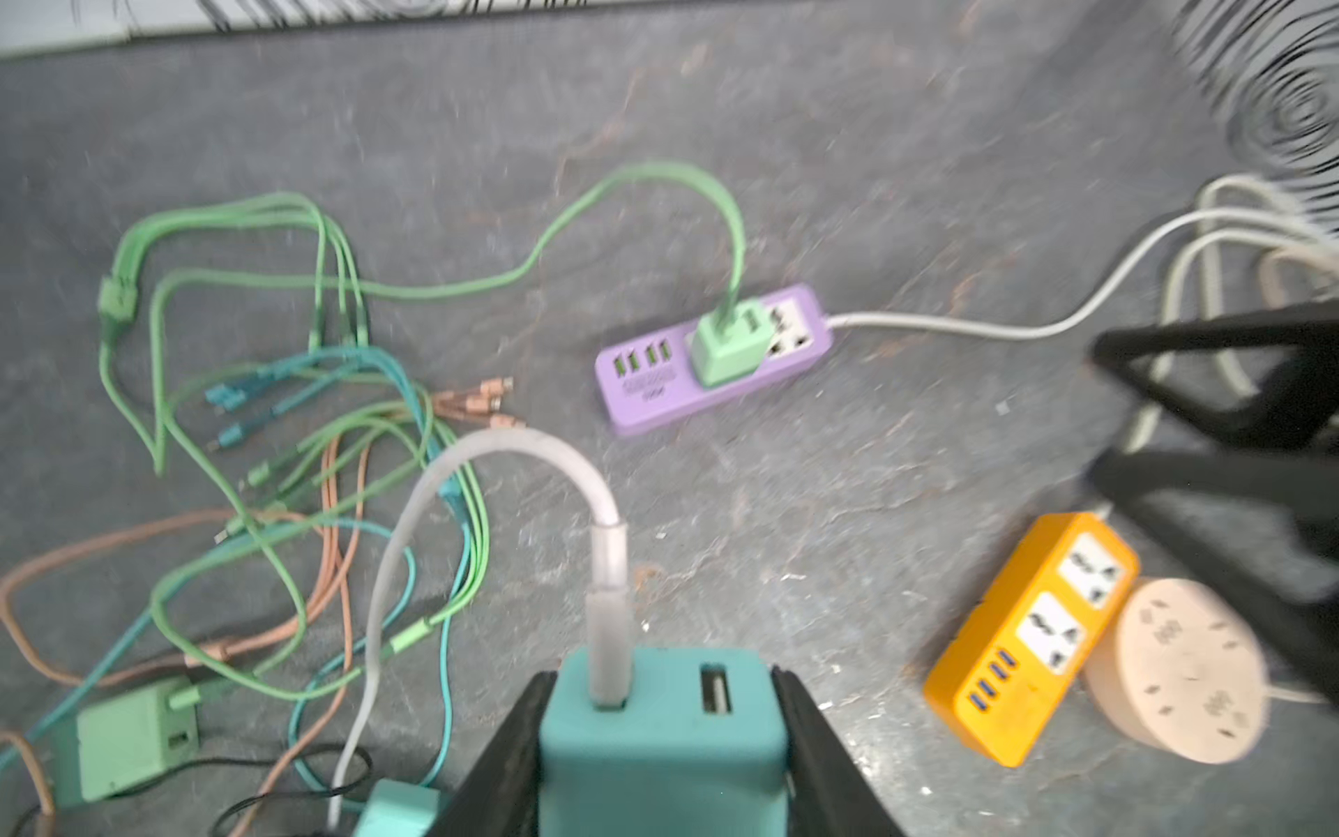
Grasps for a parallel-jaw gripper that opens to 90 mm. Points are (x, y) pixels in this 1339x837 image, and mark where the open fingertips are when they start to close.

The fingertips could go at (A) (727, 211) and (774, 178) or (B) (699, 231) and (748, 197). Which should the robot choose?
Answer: B

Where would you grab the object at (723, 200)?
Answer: [[690, 230], [755, 195]]

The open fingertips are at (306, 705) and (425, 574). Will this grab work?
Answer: No

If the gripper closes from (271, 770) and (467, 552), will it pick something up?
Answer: No

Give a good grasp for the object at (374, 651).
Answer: [[268, 750], [455, 538]]

